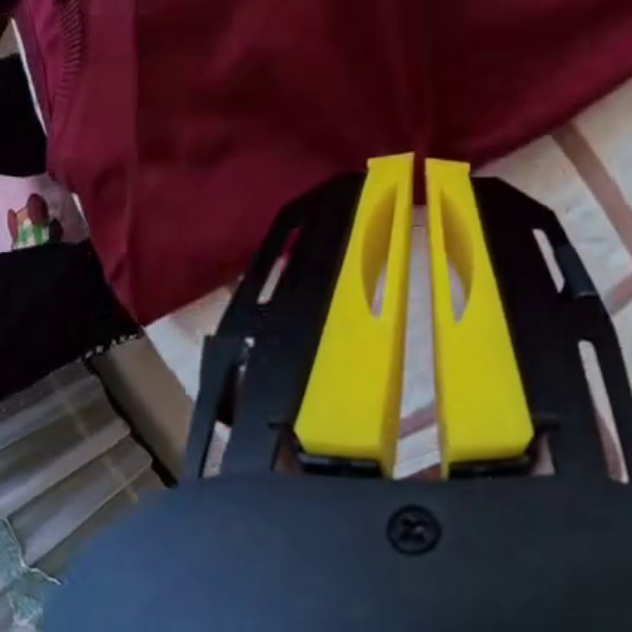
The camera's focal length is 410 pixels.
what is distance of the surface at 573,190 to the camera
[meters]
0.137 m
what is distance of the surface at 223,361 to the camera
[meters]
0.083 m
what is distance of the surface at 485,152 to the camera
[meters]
0.141 m
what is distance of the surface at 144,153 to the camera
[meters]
0.197 m
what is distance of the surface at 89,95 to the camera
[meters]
0.214 m
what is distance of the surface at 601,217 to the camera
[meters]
0.136 m
